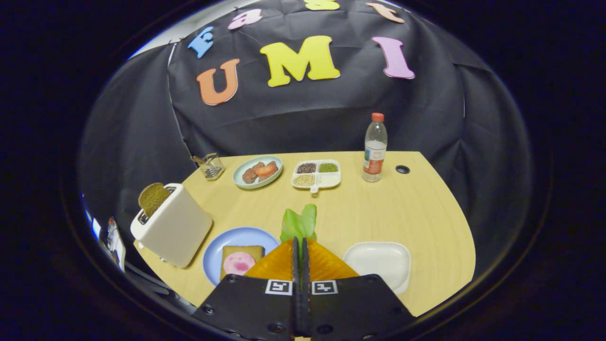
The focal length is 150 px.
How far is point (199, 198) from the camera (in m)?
0.499
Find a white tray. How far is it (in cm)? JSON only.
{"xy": [327, 179], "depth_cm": 47.7}
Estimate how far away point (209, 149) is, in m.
0.870
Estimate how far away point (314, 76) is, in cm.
57.6
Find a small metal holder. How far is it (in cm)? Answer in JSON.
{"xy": [211, 166], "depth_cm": 56.2}
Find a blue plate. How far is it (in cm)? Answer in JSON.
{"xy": [247, 236], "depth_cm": 32.0}
